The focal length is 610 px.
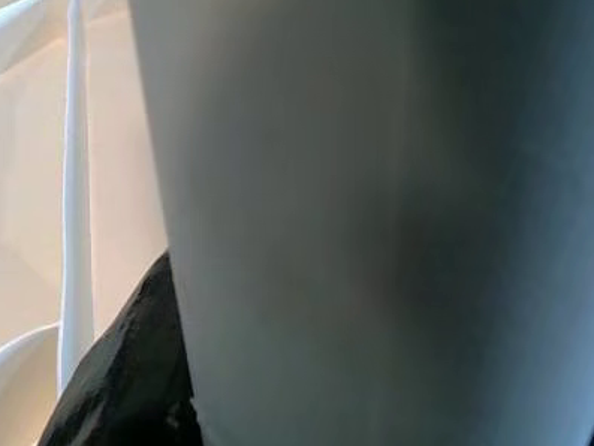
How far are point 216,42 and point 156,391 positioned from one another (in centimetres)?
3.5

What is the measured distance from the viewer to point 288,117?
1.95 inches

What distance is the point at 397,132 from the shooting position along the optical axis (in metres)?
0.048

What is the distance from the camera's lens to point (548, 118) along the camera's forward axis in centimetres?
4.8

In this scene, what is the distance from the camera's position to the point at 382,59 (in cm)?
4.6

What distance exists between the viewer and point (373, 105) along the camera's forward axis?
1.86 inches

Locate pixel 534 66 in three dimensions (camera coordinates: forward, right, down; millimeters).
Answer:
(46, 18, -12)

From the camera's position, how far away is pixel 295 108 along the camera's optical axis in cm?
4.9

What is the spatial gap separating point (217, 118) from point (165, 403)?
2.9 cm

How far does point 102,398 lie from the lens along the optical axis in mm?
62

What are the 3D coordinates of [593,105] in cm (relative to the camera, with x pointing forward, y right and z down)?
(4.8, 2.4, -1.0)

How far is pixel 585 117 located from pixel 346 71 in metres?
0.020

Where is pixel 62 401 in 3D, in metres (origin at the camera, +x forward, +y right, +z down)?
(0.066, -0.025, 0.019)

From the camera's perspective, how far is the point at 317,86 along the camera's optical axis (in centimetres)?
4.8

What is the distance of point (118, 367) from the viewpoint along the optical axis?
0.064 m
